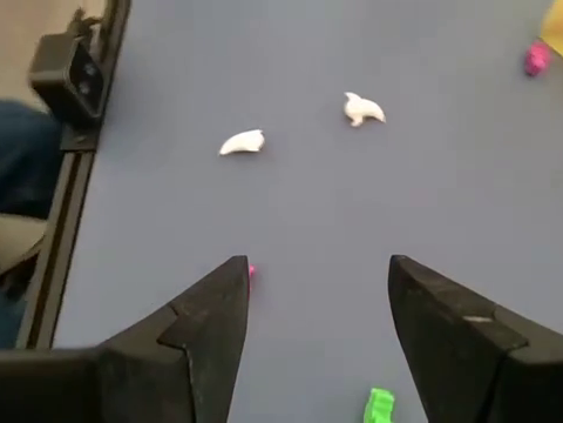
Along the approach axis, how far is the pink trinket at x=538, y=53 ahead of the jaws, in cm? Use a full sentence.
Along the tool axis, the pink trinket at x=538, y=53 sits beyond the tool tip by 25.6 centimeters.
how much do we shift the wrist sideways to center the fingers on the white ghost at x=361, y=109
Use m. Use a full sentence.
For the fingers to line up with the white ghost at x=361, y=109, the hand should shift 0.047 meters to the right.
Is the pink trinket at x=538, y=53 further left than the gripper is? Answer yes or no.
No
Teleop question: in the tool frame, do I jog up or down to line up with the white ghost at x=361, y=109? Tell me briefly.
Go up.
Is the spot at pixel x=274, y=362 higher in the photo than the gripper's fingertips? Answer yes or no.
No.
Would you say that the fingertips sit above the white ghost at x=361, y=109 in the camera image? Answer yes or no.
No.
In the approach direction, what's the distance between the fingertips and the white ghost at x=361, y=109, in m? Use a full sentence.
The approach depth from the fingertips to the white ghost at x=361, y=109 is about 0.208 meters.
